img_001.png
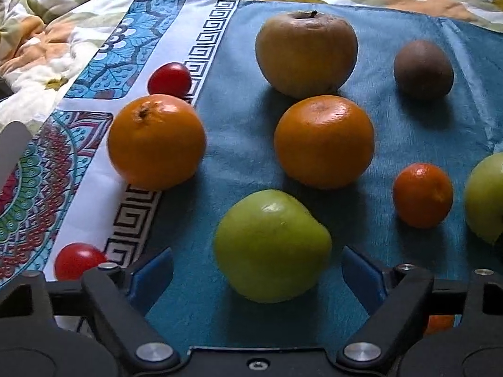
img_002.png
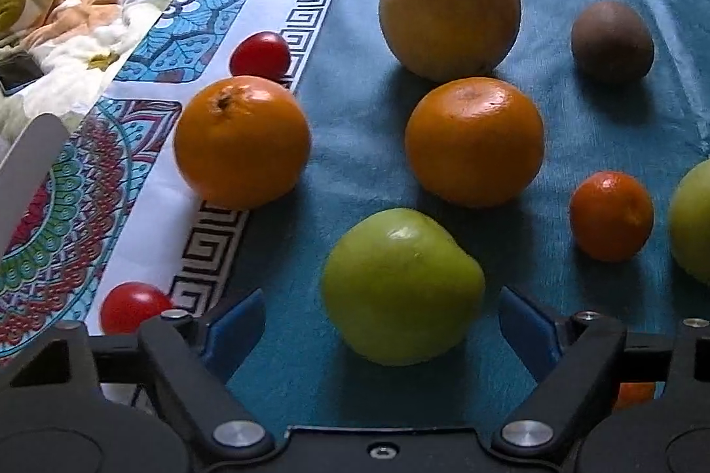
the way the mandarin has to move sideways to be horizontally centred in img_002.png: left.
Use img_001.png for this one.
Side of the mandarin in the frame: right.
